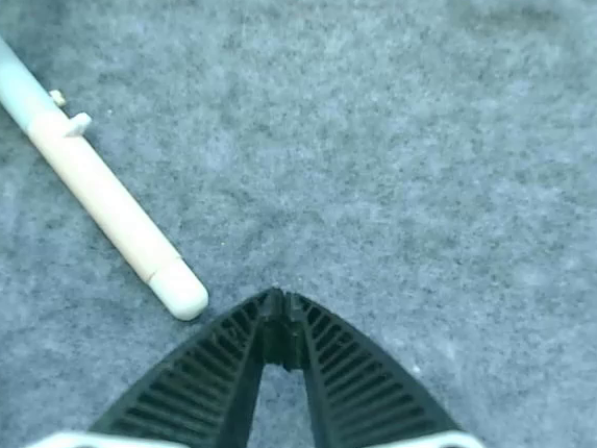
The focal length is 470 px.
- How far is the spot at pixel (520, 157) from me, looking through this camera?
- 13.3 centimeters
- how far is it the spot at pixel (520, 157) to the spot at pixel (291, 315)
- 8.0 centimeters
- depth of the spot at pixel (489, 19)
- 13.8 centimeters
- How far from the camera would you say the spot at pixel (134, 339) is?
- 13.4 centimeters
